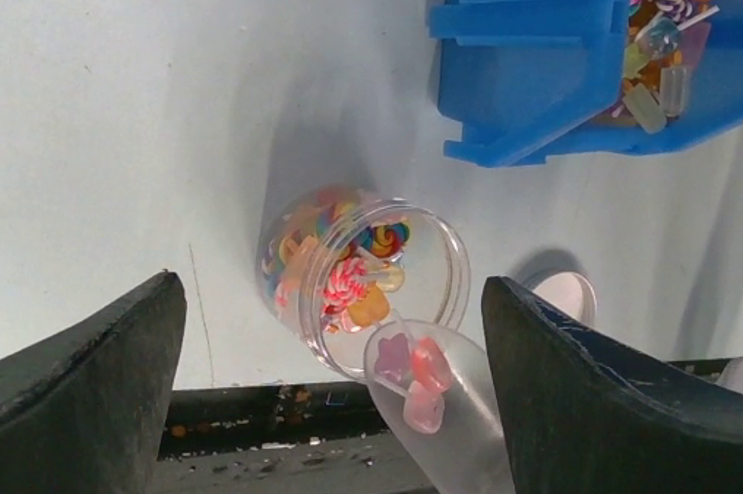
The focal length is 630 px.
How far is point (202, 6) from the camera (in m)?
0.265
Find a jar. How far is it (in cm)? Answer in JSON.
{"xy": [363, 262], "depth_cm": 29.3}
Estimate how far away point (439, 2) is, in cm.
32.4
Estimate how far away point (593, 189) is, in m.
0.422
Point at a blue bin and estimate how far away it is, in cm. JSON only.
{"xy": [530, 21], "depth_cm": 25.8}
